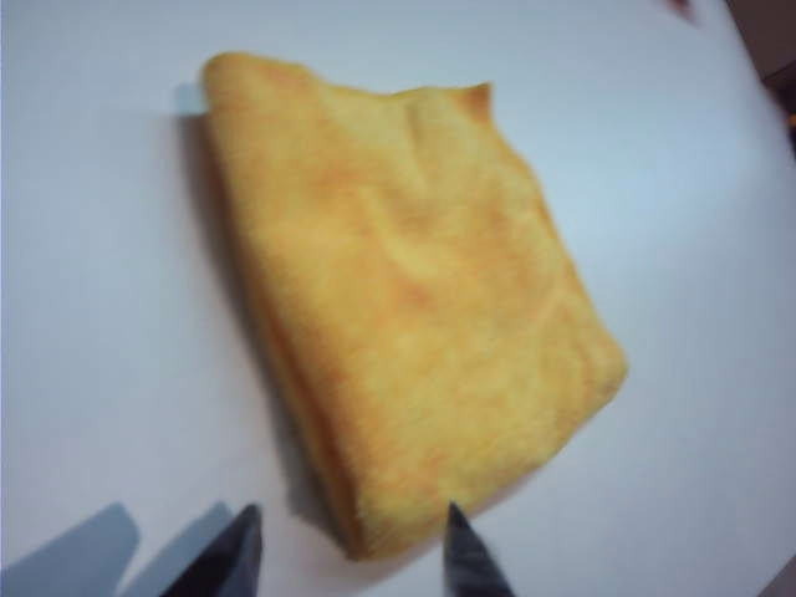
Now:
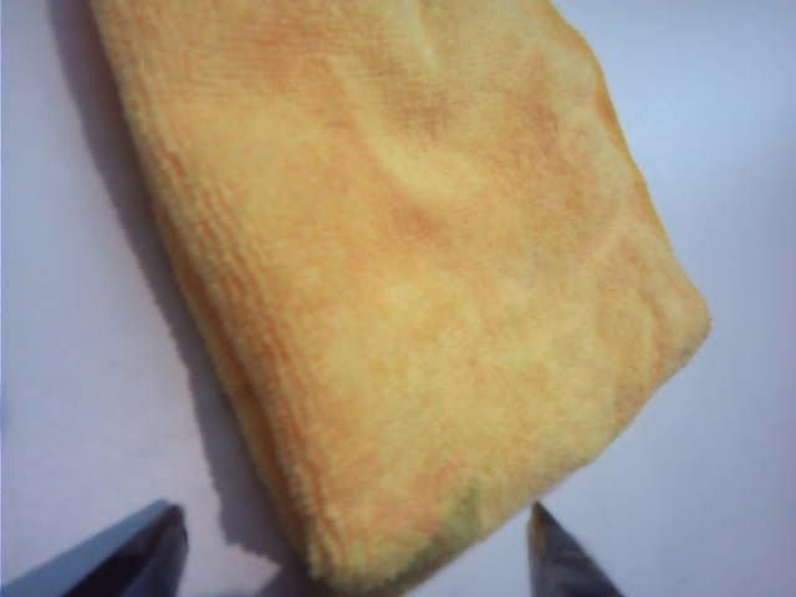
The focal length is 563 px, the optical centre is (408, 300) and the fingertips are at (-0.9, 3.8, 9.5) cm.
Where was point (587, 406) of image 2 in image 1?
[535, 423]
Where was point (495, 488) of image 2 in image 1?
[471, 473]
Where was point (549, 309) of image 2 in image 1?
[506, 354]
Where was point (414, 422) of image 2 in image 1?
[418, 425]
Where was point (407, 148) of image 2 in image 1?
[407, 245]
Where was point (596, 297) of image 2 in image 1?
[540, 346]
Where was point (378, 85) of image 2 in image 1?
[388, 204]
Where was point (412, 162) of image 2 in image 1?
[410, 254]
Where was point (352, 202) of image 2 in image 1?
[374, 281]
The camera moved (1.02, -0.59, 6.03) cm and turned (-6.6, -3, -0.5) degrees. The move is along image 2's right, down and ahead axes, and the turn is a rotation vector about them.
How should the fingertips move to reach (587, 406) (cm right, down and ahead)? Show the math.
Same point in image 1: (535, 423)
Lens distortion: small
Without the rotation = (535, 423) rotated by (6.6, 3, 0.5) degrees = (563, 359)
Disparity in y = 359 - 406 = -47 px
Pixels from centre = 359 - 300 = 59 px
Depth = (focal length · move down - pixels from centre · move ahead) / disparity = (563 · (-0.59) - 59 · 6.03) / (-47) = (-332.17 - 355.77) / (-47) = -687.94 / (-47) = 14.6 cm
Right of the camera = (x - centre x) · depth / focal length = (587 - 408) · 14.6 / 563 = 4.6 cm
Down from the camera = (y - centre y) · depth / focal length = (406 - 300) · 14.6 / 563 = 2.7 cm
From the fingertips = (right, down, depth) - fingertips = (4.6, 2.7, 14.6) - (-0.9, 3.8, 9.5) = (5.5, -1.1, 5.1) cm
Between the fingers? no
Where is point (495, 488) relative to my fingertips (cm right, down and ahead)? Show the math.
Same point in image 1: (471, 473)
Lens distortion: small
Without the rotation = (471, 473) rotated by (6.6, 3, 0.5) degrees = (498, 406)
Disparity in y = 406 - 488 = -82 px
Pixels from centre = 406 - 300 = 106 px
Depth = (focal length · move down - pixels from centre · move ahead) / disparity = (563 · (-0.59) - 106 · 6.03) / (-82) = (-332.17 - 639.18) / (-82) = -971.35 / (-82) = 11.8 cm
Right of the camera = (x - centre x) · depth / focal length = (495 - 408) · 11.8 / 563 = 1.8 cm
Down from the camera = (y - centre y) · depth / focal length = (488 - 300) · 11.8 / 563 = 3.9 cm
From the fingertips = (right, down, depth) - fingertips = (1.8, 3.9, 11.8) - (-0.9, 3.8, 9.5) = (2.7, 0.1, 2.3) cm
Between the fingers? no
